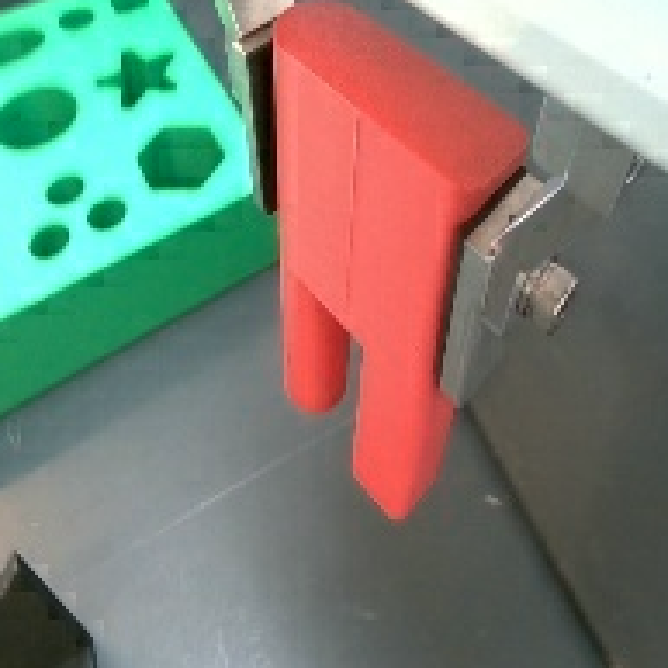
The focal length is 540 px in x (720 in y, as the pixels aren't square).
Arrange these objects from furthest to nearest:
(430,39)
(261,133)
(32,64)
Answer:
1. (32,64)
2. (430,39)
3. (261,133)

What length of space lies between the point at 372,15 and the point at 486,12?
1.106ft

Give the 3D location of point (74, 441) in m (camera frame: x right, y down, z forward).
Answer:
(-0.141, 0.044, 0.293)

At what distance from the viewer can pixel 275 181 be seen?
160mm

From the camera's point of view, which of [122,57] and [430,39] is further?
[122,57]

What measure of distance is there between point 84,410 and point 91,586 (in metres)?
0.079

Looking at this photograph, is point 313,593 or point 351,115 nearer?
point 351,115

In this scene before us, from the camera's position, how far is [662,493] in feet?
0.741

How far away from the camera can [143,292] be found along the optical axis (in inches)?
12.21

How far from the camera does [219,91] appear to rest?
363mm

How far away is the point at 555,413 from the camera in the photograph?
0.262 metres

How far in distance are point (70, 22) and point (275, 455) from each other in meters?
0.307

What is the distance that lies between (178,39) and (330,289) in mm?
308

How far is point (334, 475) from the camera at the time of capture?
284 mm

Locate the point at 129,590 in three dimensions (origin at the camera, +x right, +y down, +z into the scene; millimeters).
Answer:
(-97, 92, 254)

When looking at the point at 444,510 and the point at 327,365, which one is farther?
the point at 444,510

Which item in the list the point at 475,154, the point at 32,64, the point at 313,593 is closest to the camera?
the point at 475,154

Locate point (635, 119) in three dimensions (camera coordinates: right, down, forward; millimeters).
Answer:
(38, -20, 68)

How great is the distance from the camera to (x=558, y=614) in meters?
0.249

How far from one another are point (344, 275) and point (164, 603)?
176 mm

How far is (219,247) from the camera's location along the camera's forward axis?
32.4 cm

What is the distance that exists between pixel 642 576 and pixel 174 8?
503 mm

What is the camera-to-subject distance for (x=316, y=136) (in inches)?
4.96
